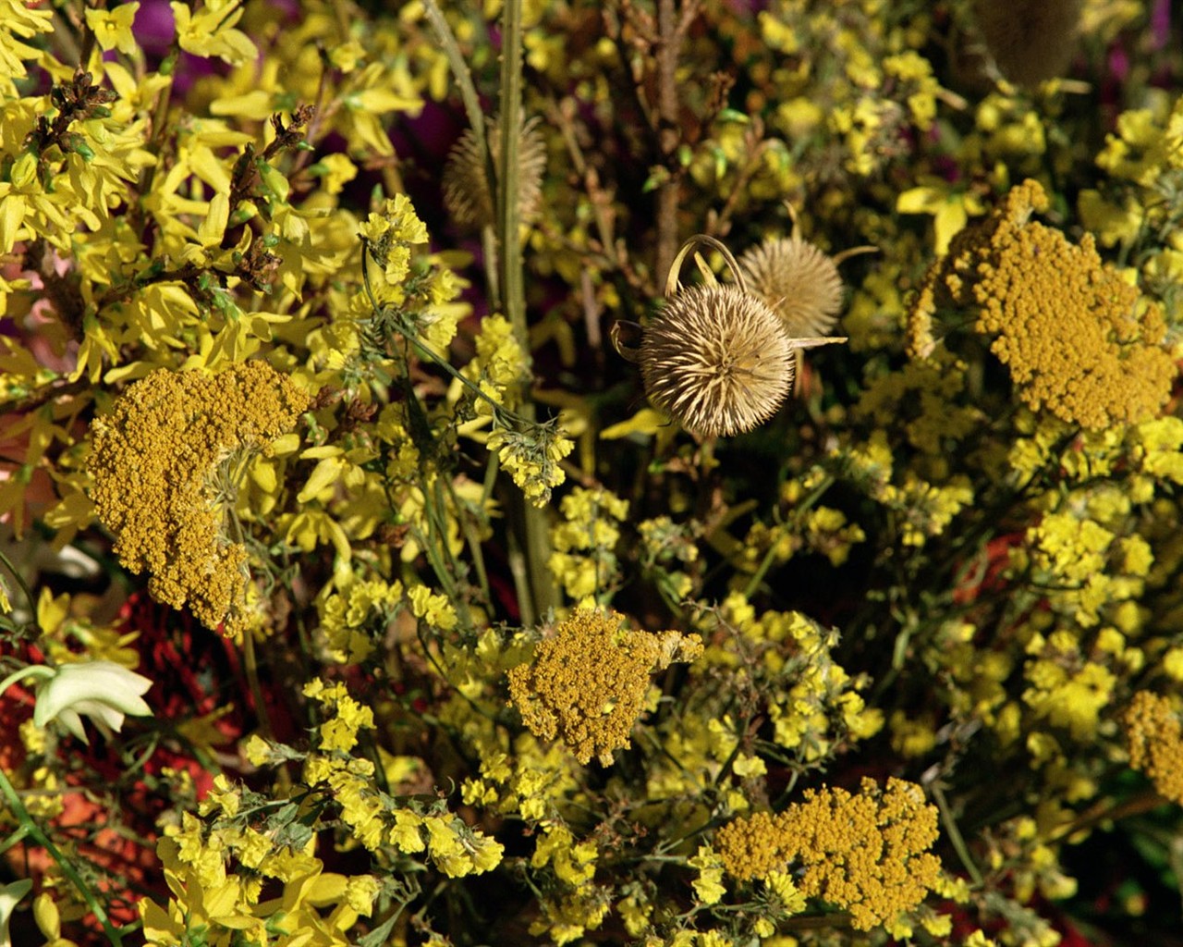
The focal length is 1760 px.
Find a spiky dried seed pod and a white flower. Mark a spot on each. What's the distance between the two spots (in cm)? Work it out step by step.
Spiky dried seed pod: pixel (716, 360), depth ≈ 48.6 cm
White flower: pixel (91, 696), depth ≈ 47.3 cm
Offset in the image plane ≈ 19.2 cm
Depth offset = 48.6 − 47.3 = 1.3 cm
Distance = √(offset in the image plane² + depth offset²) = √(19.2² + 1.3²) = 19.2 cm
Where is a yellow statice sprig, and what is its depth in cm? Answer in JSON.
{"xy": [587, 542], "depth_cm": 53.9}
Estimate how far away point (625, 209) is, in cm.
67.1
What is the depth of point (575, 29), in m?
0.70
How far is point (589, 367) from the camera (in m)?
0.67
